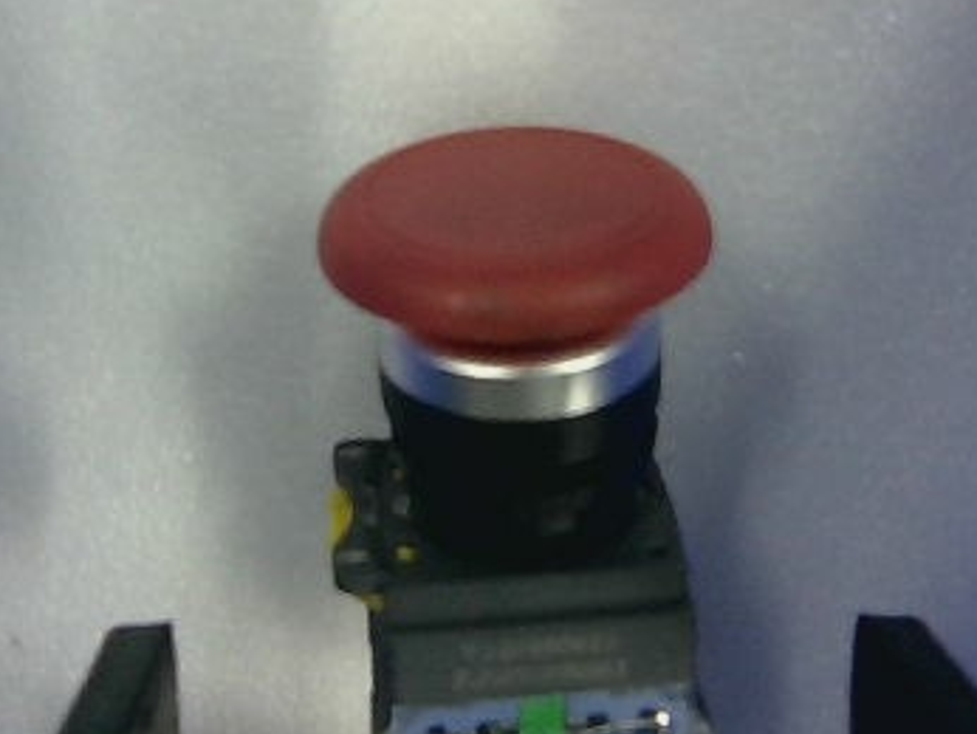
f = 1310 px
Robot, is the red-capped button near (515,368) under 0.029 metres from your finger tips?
No.
